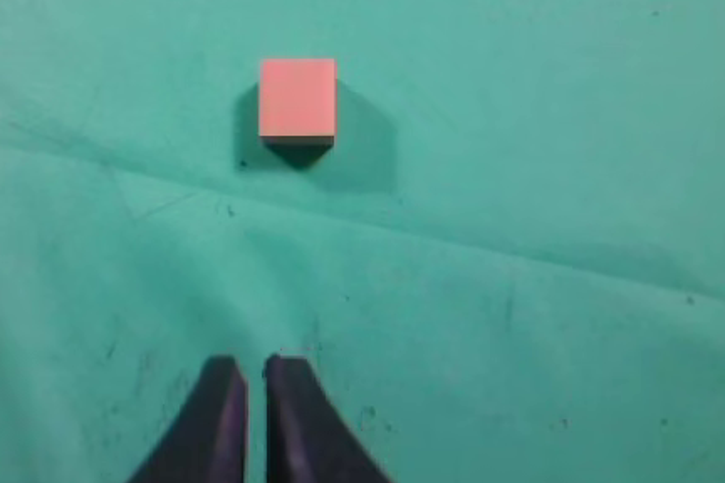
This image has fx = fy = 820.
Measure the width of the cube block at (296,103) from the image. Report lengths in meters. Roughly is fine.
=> Roughly 0.03 meters.
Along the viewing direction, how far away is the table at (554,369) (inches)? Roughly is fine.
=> Roughly 14 inches.
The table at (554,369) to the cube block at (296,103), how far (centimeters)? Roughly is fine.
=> Roughly 16 centimeters.
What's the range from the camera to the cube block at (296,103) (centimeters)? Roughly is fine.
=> Roughly 34 centimeters.
